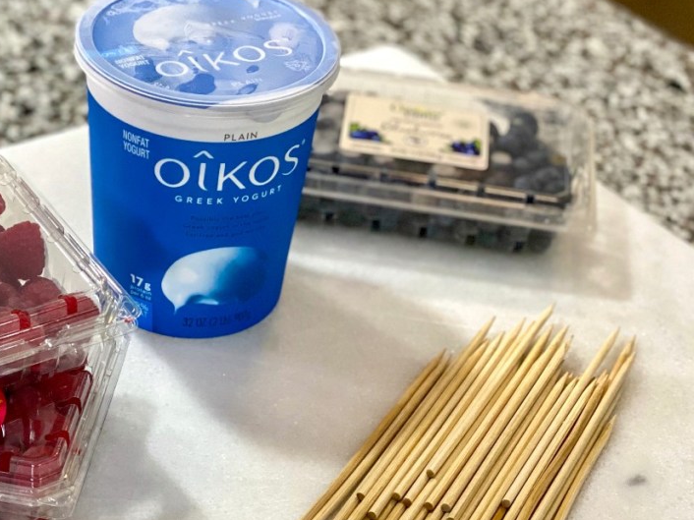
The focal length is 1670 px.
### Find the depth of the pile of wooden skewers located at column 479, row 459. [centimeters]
70.0 cm

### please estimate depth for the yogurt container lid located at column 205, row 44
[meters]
0.714 m

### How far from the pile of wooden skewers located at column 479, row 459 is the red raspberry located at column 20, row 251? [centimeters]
21.2 cm

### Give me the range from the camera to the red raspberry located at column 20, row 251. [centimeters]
69.7 cm

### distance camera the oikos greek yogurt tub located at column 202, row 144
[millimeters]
683 mm

